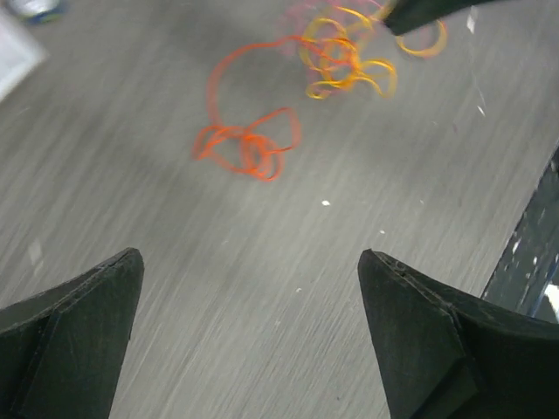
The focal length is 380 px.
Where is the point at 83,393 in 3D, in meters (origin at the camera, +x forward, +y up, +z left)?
(0.093, -0.047, 0.050)

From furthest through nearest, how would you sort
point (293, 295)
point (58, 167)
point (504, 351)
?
point (293, 295) > point (58, 167) > point (504, 351)

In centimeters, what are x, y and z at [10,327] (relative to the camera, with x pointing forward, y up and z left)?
(7.0, -2.3, 5.2)

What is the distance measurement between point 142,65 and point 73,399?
0.272 meters

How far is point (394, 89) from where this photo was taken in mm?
356

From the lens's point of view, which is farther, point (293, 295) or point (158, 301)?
point (293, 295)

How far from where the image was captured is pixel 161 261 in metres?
0.306

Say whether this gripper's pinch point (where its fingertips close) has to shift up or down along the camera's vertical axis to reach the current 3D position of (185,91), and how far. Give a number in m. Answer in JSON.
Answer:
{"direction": "up", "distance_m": 0.116}

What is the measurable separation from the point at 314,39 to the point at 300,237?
0.176 m

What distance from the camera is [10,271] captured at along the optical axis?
0.913 feet

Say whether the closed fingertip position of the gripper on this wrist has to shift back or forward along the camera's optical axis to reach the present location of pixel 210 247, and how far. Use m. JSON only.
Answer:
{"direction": "forward", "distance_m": 0.167}

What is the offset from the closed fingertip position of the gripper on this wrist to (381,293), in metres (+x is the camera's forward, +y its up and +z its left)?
(-0.025, -0.009, -0.043)

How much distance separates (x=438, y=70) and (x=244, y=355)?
1.053 feet

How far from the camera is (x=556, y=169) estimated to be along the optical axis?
1.326 feet

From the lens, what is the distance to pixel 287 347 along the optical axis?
13.22 inches

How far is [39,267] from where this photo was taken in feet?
0.929

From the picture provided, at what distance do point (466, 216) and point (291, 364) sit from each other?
223 millimetres

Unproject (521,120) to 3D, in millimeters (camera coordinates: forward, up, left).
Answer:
(392, 90, -246)

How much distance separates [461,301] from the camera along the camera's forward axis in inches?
3.65

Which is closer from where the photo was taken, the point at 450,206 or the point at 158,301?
the point at 158,301

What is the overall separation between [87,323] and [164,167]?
223 mm

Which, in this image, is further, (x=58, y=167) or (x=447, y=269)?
(x=447, y=269)

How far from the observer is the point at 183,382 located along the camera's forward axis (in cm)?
31.3

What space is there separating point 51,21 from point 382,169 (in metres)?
0.301

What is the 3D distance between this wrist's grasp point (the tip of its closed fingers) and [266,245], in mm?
180

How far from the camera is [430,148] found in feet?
1.203

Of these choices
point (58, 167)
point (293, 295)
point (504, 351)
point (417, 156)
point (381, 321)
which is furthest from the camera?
point (417, 156)
